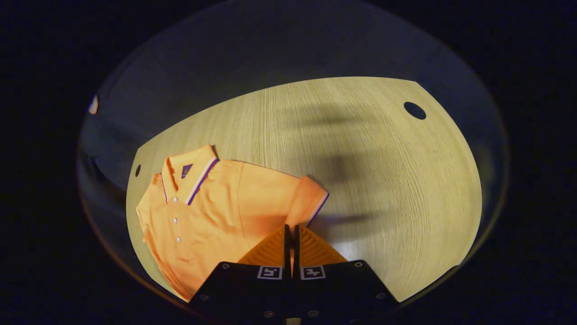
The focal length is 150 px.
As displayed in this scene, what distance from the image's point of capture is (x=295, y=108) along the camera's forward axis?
24.2cm

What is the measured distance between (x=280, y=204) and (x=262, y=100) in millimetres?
234

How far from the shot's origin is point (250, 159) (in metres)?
0.216

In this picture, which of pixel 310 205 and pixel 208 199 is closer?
pixel 310 205

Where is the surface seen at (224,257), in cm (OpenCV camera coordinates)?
(-9.2, 14.7, 15.5)

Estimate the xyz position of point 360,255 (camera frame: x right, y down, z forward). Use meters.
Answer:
(0.085, 0.120, 0.128)

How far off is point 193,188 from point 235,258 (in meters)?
0.147

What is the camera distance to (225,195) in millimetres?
199

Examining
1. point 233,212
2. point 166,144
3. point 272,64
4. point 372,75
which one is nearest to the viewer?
point 233,212

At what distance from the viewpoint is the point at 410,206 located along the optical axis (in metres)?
0.136

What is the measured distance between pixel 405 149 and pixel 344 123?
10.9cm

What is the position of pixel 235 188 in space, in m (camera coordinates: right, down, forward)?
(-0.078, 0.037, 0.201)

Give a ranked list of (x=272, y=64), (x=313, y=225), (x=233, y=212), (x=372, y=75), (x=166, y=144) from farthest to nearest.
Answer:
(x=166, y=144) → (x=372, y=75) → (x=272, y=64) → (x=233, y=212) → (x=313, y=225)

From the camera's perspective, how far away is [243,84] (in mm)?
262

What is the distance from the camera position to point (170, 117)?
29.4 cm

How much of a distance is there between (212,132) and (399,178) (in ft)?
1.104

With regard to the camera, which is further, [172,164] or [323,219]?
[172,164]

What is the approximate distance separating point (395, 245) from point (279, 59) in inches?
15.08

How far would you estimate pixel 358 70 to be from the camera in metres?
0.235

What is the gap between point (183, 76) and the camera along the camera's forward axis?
0.182 meters

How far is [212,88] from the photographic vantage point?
9.83 inches

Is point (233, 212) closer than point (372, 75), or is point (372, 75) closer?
point (233, 212)
